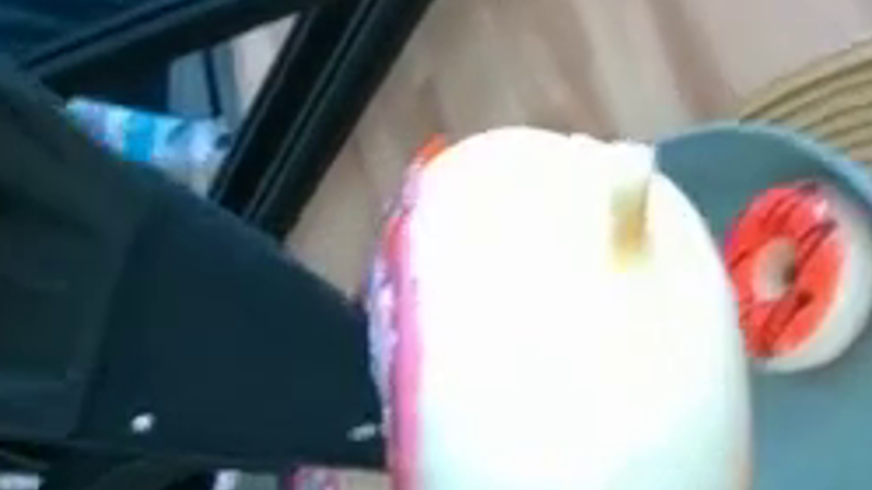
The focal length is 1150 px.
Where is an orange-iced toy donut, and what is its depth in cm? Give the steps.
Position in the image: (803, 239)
Endpoints: (784, 184), (830, 360)
Apparent size = √((830 - 784)² + (360 - 184)²) = 182 px
Physical size ≈ 4.8 cm
Distance = focal length × physical size / apparent size = 1150 × 4.8 / 182 = 30.3 cm
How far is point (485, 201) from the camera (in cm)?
8.2
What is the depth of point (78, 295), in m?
0.120
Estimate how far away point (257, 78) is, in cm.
62.1
